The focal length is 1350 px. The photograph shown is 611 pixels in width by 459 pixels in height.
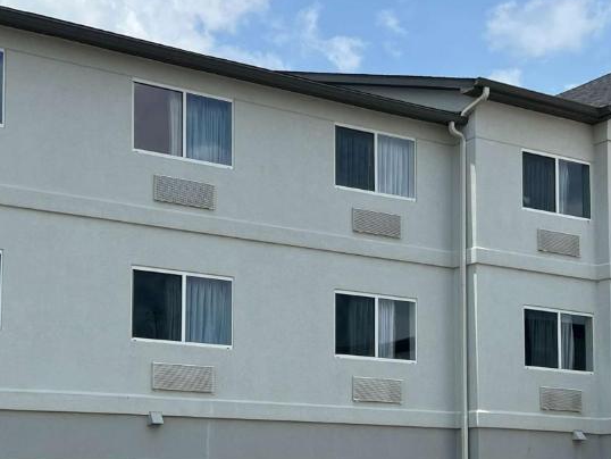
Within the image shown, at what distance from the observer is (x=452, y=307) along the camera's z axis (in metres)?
23.9

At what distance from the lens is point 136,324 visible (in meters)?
20.6

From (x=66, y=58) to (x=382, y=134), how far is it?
6067 mm

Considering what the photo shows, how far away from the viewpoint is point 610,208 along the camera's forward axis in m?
25.1

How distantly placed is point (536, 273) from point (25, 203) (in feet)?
31.5

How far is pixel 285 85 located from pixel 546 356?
696 cm

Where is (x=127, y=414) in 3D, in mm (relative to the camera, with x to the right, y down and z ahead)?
(-2641, 2745, 20149)

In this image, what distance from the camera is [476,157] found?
78.5 ft

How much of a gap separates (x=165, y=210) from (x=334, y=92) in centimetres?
385

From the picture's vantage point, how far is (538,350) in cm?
2439

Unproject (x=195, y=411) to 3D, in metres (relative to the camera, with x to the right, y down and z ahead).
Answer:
(-1.68, 2.80, 20.76)

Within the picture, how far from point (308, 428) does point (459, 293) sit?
3955mm

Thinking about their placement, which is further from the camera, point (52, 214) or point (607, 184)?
point (607, 184)

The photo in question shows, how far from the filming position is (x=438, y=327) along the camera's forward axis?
2372 cm

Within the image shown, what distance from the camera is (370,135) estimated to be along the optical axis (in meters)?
23.7

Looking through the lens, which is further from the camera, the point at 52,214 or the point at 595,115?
the point at 595,115

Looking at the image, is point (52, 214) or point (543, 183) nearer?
point (52, 214)

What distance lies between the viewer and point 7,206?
64.2 ft

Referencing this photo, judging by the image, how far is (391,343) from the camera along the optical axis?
2322 cm

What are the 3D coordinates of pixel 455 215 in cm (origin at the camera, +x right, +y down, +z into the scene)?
(271, -26, 2420)

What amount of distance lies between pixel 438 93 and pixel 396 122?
112cm
